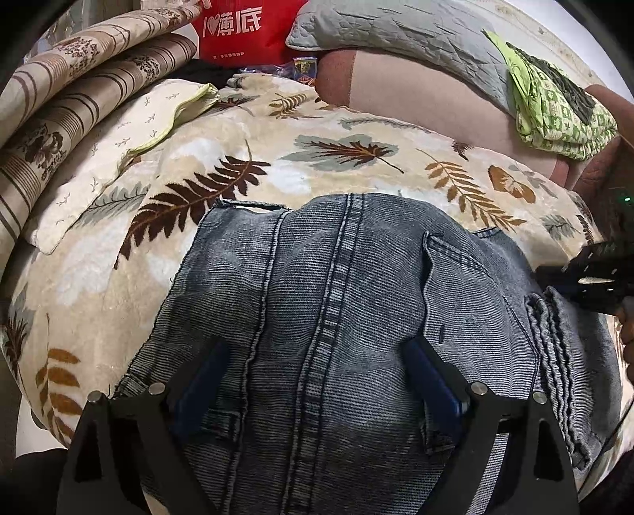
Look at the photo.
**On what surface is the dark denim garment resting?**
It is resting on a cream-coloured blanket with a leaf pattern.

**is the leaf-patterned blanket near x=277, y=158 behind the spot near x=337, y=317 depth-wise**
Yes

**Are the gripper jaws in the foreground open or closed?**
Open

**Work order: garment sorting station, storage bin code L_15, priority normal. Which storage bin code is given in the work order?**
L_15

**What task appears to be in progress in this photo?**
Folding or handling a garment

